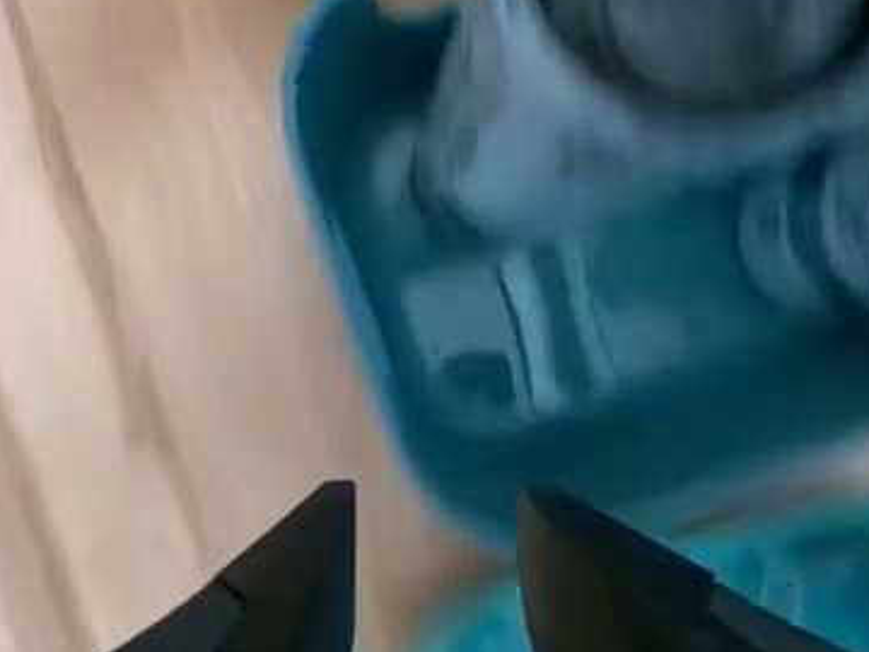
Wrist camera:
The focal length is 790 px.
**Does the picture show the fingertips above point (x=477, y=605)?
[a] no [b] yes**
b

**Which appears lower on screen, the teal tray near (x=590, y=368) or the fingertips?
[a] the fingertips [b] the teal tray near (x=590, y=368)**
a

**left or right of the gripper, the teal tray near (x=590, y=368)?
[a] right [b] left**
a

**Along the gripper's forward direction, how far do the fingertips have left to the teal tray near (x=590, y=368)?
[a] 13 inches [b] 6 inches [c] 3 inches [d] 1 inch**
b

